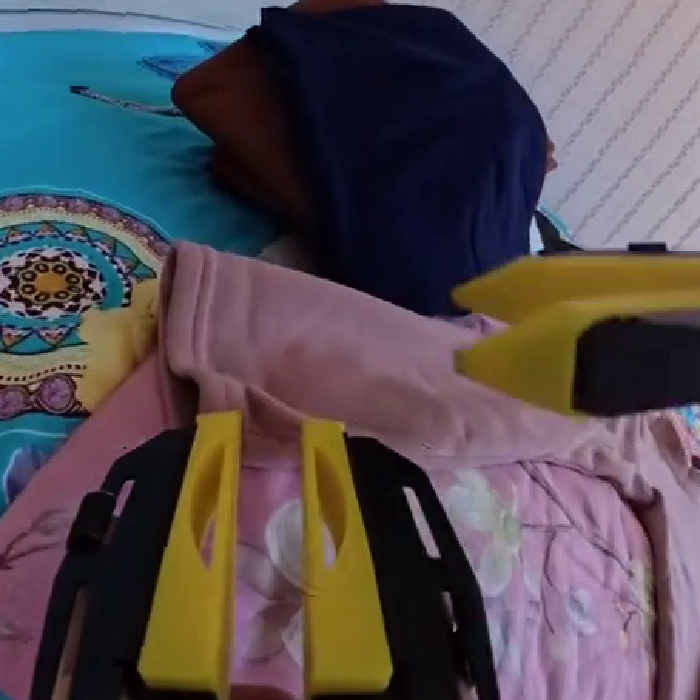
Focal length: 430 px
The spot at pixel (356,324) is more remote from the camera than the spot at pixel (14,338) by 6.7 centimeters.
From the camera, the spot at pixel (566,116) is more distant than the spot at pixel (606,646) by 128.7 centimeters.
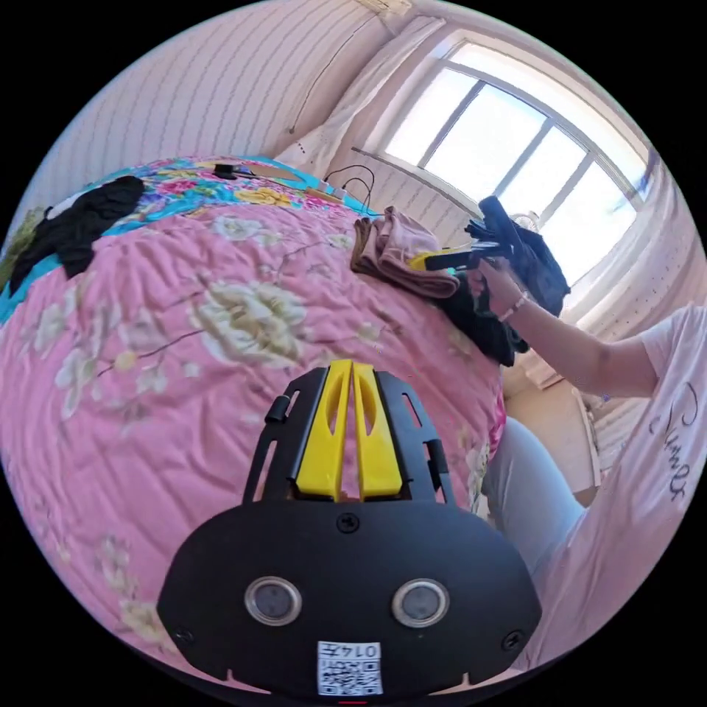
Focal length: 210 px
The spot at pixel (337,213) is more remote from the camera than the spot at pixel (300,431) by 60.6 centimeters.
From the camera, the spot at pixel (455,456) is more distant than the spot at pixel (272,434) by 19.0 centimeters.
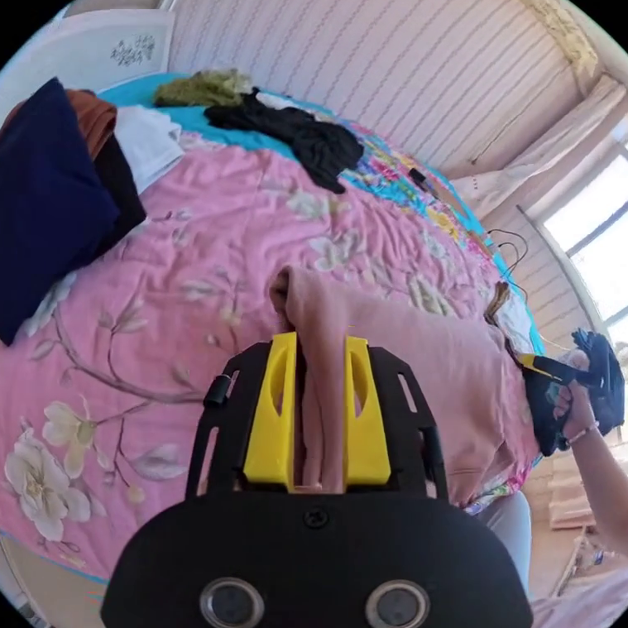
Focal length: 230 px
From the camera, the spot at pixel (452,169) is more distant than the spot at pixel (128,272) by 126.8 centimeters.
